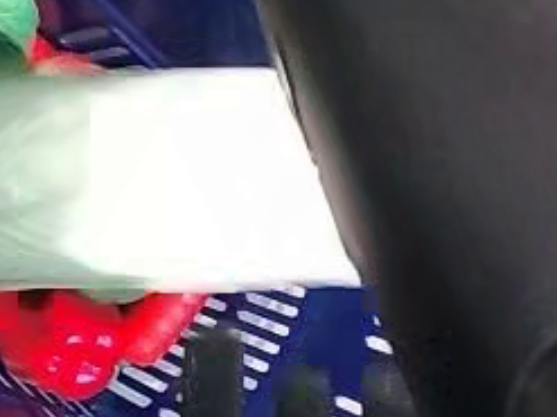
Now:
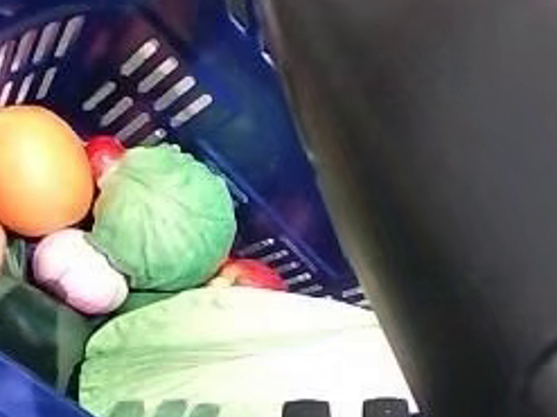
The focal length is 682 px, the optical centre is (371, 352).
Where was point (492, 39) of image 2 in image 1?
moved
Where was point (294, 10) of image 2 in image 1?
on the gripper
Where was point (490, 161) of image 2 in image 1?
on the gripper
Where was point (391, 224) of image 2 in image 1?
on the gripper
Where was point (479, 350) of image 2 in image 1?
on the gripper
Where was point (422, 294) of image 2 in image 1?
on the gripper
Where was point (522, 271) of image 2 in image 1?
on the gripper
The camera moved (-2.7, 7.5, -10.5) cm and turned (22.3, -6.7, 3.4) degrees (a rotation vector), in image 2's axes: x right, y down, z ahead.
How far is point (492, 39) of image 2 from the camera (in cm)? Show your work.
Match in image 1: it moved, so can't triangulate
Depth ≈ 6.5 cm
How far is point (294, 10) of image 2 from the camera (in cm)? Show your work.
Match in image 1: it moves with the camera, so can't triangulate
Depth ≈ 7.9 cm
